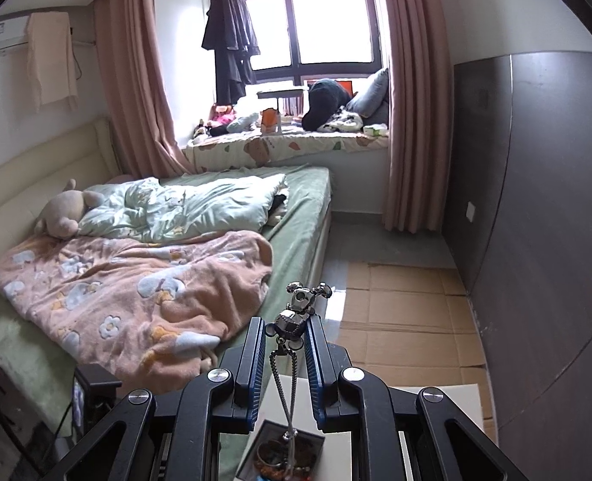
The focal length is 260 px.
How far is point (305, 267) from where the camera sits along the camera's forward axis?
0.861 meters

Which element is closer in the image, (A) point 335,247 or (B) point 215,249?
(B) point 215,249

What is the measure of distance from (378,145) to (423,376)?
1335 mm

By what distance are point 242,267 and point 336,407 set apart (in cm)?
65.9

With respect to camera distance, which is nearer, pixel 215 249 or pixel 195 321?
pixel 195 321

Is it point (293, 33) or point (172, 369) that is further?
point (293, 33)

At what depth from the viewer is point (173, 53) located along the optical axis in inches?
62.74

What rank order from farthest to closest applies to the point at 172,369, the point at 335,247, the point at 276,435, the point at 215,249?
the point at 335,247 > the point at 215,249 > the point at 172,369 > the point at 276,435

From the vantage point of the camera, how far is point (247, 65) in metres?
1.887

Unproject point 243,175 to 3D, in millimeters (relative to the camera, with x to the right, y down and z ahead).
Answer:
(-328, -414, 1621)

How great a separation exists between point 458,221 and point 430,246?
277mm

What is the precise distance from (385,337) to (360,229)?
3.042 feet

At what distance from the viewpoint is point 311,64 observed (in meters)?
2.127

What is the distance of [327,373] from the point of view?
2.99 inches

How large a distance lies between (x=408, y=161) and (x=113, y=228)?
1.610m

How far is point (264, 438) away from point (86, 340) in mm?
483

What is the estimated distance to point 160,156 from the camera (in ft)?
5.739

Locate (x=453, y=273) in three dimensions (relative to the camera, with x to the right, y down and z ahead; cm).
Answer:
(92.5, 17.7, 133.4)

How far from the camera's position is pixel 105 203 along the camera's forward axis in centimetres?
118.8

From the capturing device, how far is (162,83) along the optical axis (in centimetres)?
152.7

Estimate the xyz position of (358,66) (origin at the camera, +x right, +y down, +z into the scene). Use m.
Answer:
(0.606, -1.648, 2.045)

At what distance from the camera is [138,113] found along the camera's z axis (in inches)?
63.10

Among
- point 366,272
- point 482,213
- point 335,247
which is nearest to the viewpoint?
point 482,213
